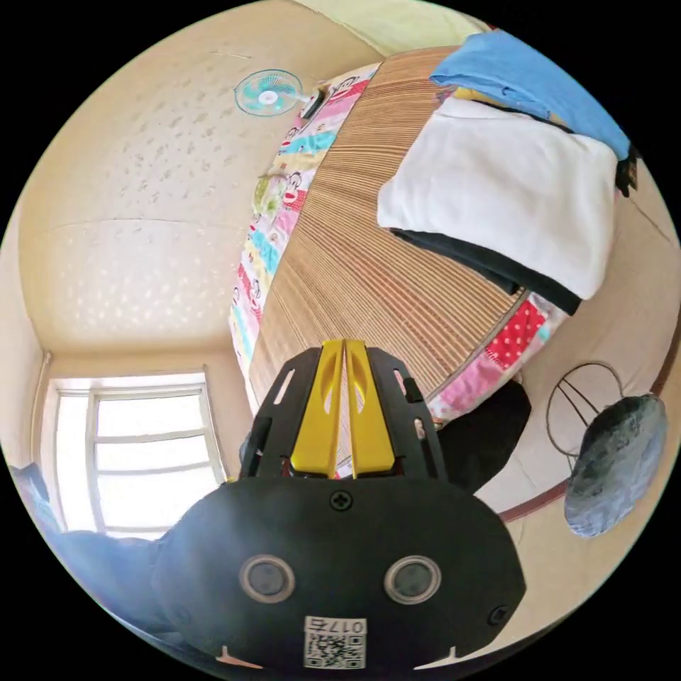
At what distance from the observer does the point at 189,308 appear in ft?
5.147

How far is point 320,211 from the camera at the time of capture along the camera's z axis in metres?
0.624

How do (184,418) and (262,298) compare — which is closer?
(262,298)

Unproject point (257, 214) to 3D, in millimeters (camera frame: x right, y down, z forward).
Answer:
(-560, -926, 1131)

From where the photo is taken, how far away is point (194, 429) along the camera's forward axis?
1585mm

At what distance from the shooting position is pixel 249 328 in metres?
1.284

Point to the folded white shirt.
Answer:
(511, 198)

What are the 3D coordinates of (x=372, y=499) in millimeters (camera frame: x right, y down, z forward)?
(9, 41, 44)

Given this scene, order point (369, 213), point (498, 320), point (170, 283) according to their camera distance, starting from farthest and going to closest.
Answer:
point (170, 283), point (369, 213), point (498, 320)

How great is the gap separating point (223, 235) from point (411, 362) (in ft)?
5.332

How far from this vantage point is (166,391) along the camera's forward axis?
5.318 ft

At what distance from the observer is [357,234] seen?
504mm

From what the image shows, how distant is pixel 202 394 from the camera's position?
5.819ft

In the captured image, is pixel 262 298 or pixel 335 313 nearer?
pixel 335 313

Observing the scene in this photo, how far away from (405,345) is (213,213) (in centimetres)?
157.2

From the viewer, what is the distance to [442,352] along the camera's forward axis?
1.158 feet

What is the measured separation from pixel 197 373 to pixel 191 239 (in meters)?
1.333

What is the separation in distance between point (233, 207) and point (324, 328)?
1.286 metres
